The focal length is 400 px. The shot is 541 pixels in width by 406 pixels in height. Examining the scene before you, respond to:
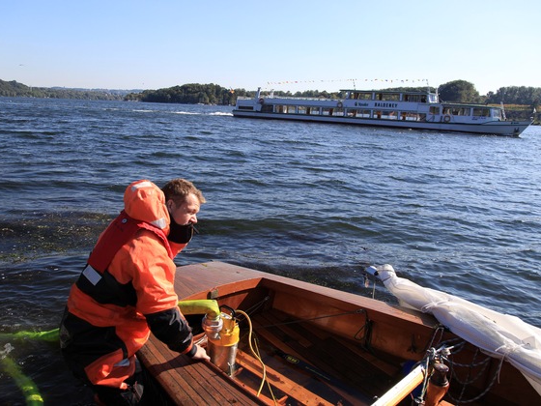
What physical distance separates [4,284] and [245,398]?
19.0 ft

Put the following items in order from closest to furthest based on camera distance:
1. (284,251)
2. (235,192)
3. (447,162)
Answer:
(284,251), (235,192), (447,162)

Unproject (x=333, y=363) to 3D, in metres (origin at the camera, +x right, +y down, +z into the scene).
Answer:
(0.66, 1.69, 4.26)

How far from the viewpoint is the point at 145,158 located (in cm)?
2072

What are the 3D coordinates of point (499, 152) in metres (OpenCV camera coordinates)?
(21.01, -4.65, 37.33)

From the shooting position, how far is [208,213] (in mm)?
11775

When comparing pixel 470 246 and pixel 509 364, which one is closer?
pixel 509 364

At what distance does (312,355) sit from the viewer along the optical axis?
438 centimetres

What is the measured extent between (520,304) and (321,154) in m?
20.8

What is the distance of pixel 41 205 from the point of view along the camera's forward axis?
10910mm

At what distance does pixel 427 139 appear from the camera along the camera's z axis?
44864 millimetres

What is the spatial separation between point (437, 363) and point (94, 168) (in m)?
16.2

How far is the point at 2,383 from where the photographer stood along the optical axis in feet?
14.4

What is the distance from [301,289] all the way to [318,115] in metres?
59.0

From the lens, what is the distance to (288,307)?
5.03 meters

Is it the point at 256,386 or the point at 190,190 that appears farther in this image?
the point at 256,386

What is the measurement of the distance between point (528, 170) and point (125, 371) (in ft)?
102

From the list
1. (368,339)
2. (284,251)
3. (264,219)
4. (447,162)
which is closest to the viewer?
(368,339)

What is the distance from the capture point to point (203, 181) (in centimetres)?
1616

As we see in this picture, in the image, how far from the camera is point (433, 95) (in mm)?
56927

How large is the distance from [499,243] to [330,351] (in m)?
9.01

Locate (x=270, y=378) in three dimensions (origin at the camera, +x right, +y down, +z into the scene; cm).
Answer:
(-1, 171, 394)

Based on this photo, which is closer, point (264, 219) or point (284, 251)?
point (284, 251)
